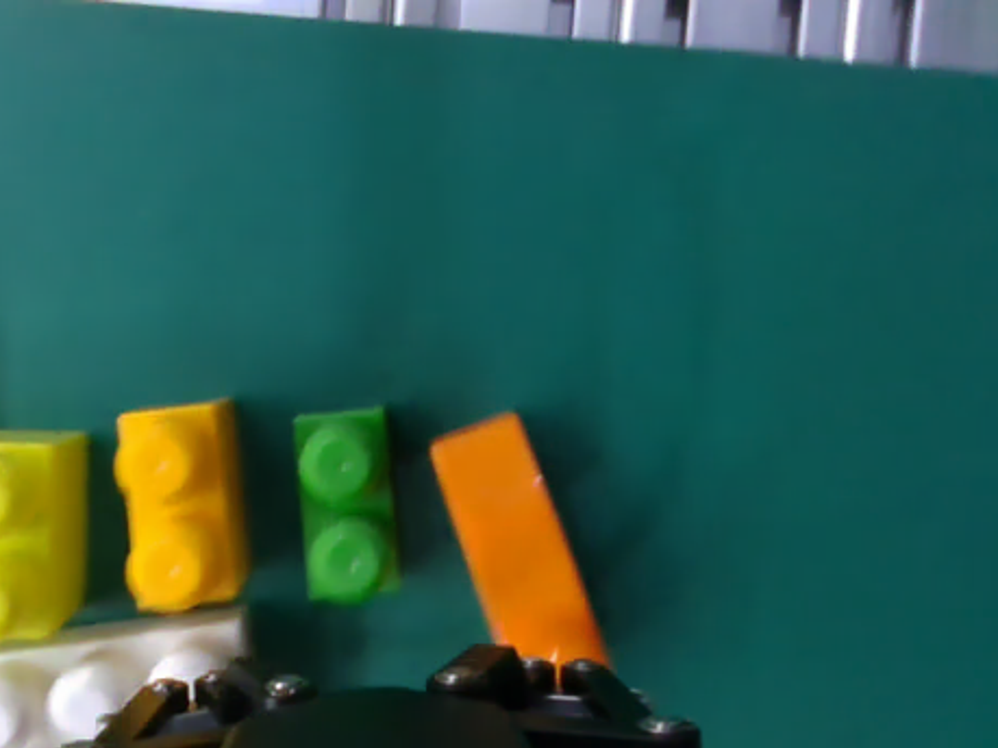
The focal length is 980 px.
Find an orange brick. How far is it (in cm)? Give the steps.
Location: (527, 577)
Endpoints: (470, 568), (565, 535)
Apparent size = √((565 - 470)² + (568 - 535)²) = 101 px
Physical size ≈ 3.3 cm
Distance = focal length · physical size / apparent size = 980 · 3.3 / 101 = 32.0 cm
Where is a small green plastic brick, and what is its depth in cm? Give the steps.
Location: (342, 438)
Endpoints: (303, 510), (392, 503)
Apparent size = √((392 - 303)² + (510 - 503)²) = 89 px
Physical size ≈ 3.1 cm
Distance = focal length · physical size / apparent size = 980 · 3.1 / 89 = 34.1 cm
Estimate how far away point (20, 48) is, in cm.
34.6
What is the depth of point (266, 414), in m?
0.355
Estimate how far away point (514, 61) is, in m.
0.346
